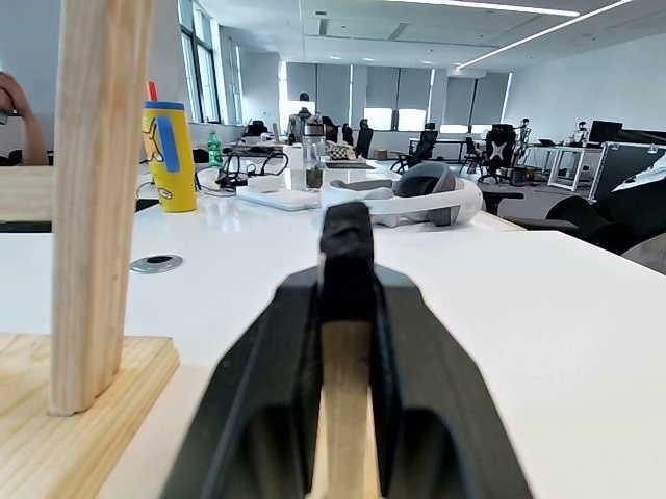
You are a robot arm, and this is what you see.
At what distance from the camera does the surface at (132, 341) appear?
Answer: Approx. 19.2 cm.
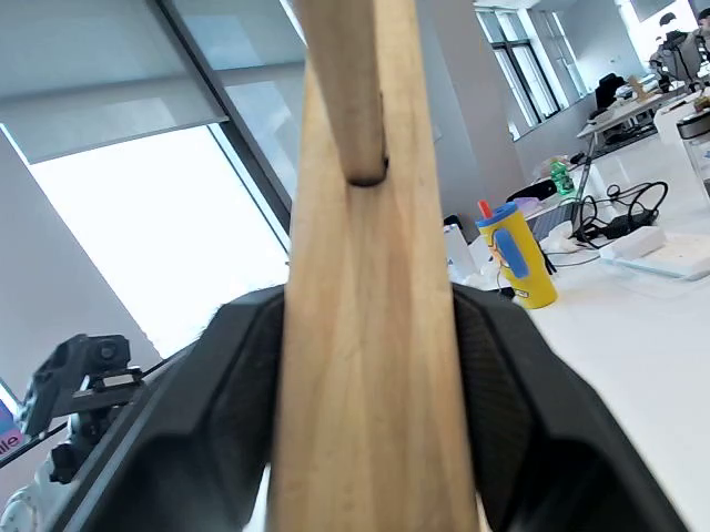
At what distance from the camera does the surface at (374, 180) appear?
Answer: Approx. 8.6 cm.
